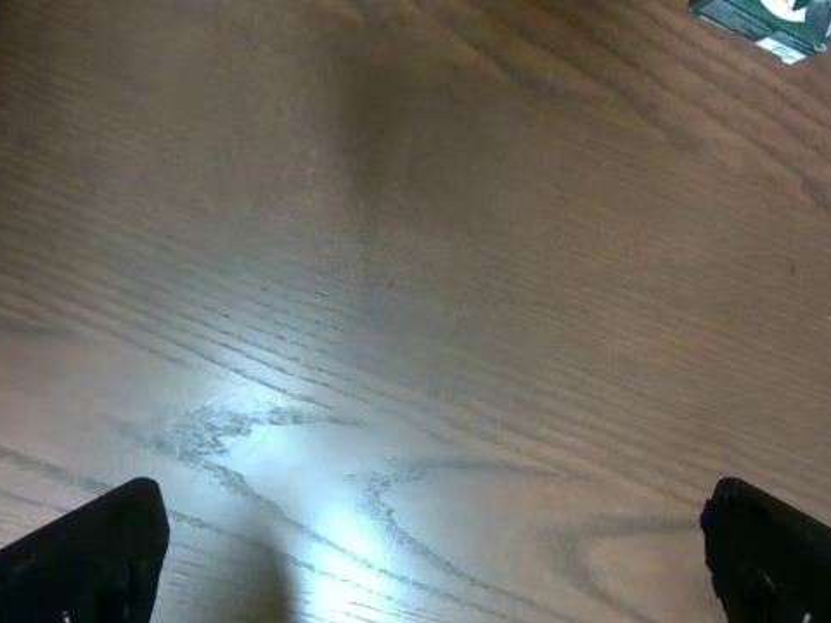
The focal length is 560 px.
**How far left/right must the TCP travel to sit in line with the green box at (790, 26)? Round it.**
Right 7in.

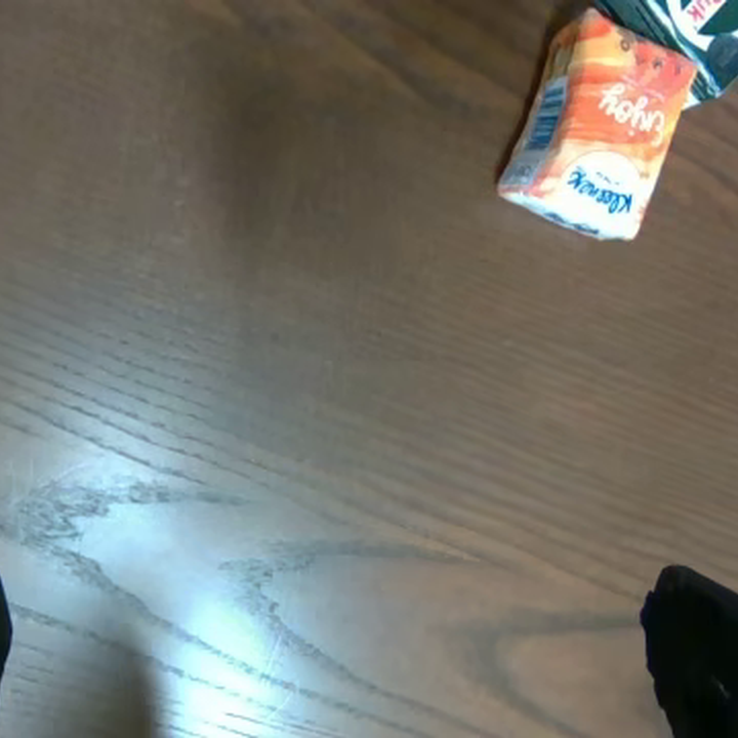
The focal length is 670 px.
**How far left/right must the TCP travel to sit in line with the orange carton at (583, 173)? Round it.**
Right 4in.

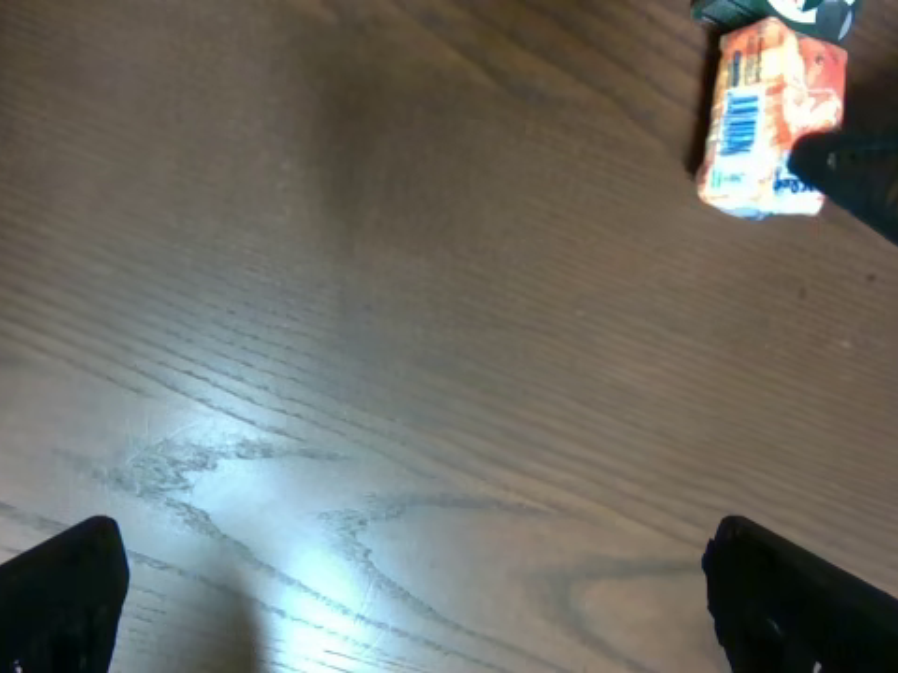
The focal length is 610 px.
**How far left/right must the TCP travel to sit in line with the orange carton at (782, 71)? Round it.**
Right 6in.

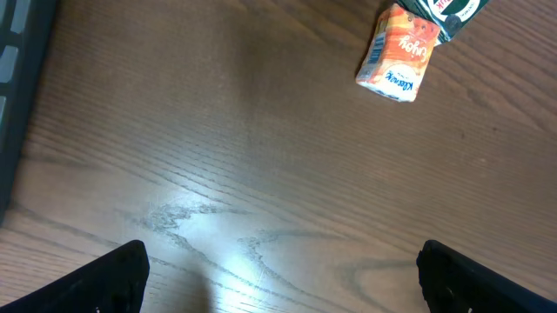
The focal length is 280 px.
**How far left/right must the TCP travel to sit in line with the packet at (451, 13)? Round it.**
Right 6in.

